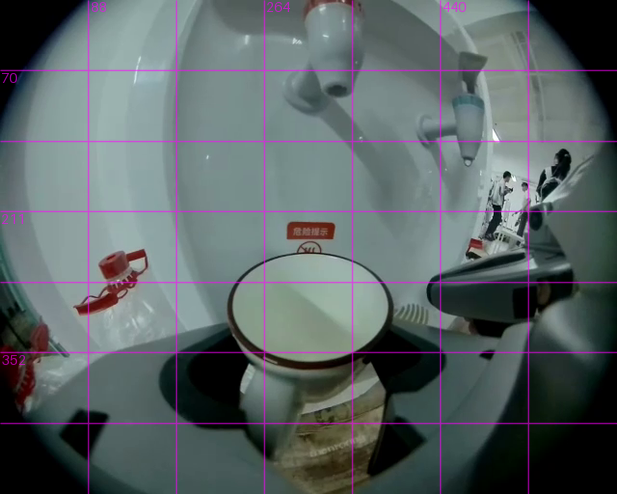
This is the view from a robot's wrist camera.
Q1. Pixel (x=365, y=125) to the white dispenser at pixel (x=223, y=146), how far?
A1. 8.5 cm

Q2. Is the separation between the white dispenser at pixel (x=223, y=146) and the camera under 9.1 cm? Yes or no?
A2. yes

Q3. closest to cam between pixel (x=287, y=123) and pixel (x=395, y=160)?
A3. pixel (x=287, y=123)

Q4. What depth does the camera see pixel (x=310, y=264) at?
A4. 10.5 cm

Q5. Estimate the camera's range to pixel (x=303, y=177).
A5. 7.7 cm

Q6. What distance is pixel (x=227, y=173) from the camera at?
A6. 6.5 cm

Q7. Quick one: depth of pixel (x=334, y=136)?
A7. 7.2 cm

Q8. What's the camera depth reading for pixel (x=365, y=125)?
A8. 7.3 cm

